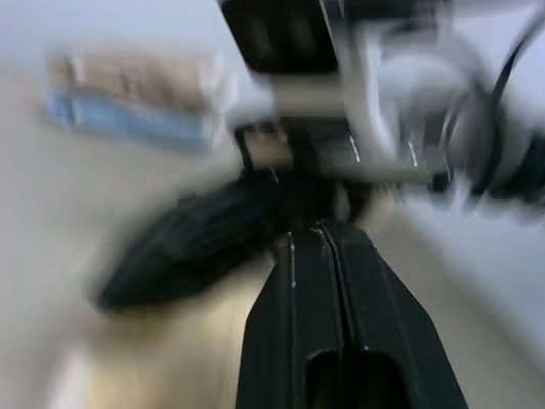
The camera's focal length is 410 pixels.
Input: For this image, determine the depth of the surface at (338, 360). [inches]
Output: 2.3 inches, roughly.
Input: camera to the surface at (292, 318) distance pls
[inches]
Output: The surface at (292, 318) sits about 2.5 inches away.
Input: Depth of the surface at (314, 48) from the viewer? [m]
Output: It's 0.145 metres away.
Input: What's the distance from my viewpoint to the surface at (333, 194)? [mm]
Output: 156 millimetres.
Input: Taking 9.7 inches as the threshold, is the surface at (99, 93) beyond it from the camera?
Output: yes
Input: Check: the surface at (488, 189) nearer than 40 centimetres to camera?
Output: yes
